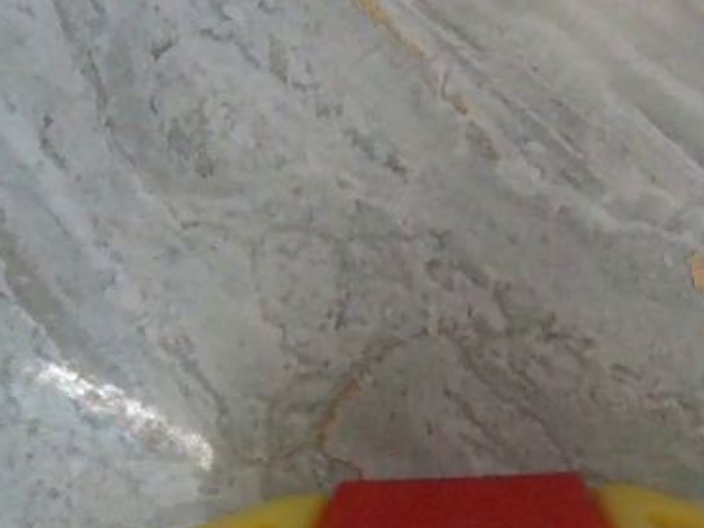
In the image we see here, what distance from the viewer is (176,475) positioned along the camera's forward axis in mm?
100

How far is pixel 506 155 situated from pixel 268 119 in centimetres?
3.0

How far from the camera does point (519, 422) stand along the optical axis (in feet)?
0.305

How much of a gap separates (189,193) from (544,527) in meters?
0.058

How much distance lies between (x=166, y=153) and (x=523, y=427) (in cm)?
5.7

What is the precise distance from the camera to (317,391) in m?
0.096

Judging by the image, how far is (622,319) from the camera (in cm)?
9.0

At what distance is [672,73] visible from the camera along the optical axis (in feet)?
0.282

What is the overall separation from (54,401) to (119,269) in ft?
0.063

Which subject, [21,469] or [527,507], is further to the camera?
[21,469]

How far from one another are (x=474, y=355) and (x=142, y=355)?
0.042 m

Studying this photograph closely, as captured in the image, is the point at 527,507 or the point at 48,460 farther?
the point at 48,460

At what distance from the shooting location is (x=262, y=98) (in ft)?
0.308

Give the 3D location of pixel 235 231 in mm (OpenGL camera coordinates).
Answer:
(-14, 4, -96)

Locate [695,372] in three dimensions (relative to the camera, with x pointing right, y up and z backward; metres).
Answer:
(0.043, -0.014, -0.089)

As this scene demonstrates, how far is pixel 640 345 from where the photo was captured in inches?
3.53

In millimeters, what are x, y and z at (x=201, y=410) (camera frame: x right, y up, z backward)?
(-19, -19, -99)

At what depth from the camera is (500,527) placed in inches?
3.04

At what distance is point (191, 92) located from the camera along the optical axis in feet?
0.312

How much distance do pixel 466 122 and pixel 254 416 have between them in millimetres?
46
